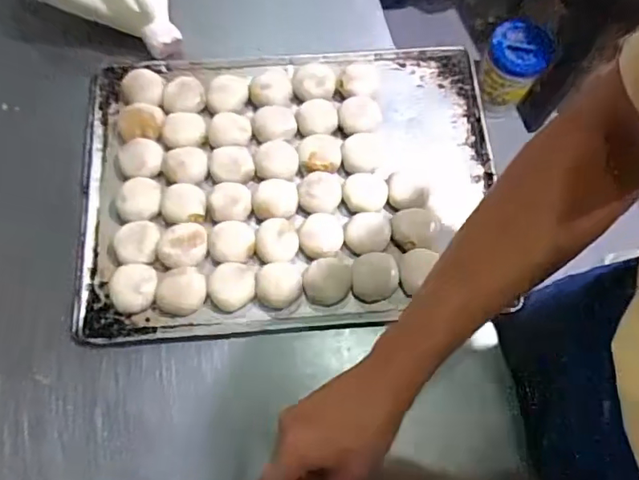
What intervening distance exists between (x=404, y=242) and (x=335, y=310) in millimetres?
104

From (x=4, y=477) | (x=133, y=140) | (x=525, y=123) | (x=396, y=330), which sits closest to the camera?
(x=396, y=330)

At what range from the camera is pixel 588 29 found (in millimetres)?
1470

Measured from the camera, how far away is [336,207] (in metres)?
0.593

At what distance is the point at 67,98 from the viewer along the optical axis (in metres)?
0.692

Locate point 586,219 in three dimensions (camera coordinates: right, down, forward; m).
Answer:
(0.198, -0.015, 0.390)

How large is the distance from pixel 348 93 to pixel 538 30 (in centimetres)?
109.7

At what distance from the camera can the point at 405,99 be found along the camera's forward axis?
649 mm

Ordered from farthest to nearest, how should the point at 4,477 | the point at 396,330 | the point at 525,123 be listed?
the point at 525,123 → the point at 4,477 → the point at 396,330

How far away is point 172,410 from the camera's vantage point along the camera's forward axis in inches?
20.88

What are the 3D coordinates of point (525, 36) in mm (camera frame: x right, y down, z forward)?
(585, -579, 1499)

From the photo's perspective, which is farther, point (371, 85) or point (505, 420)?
point (371, 85)

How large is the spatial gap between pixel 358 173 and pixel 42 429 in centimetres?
42.1

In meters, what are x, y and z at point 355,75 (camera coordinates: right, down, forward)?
(0.044, -0.203, 0.650)

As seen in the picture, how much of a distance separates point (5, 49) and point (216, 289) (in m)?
0.434

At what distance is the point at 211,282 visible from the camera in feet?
1.826

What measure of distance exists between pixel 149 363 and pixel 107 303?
8.1 cm

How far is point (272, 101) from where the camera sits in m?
0.632

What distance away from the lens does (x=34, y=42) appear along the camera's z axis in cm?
67.7

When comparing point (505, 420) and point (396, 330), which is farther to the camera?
point (505, 420)

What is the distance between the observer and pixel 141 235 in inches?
22.37

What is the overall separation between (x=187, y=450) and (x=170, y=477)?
0.028m

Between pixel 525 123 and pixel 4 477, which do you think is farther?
pixel 525 123
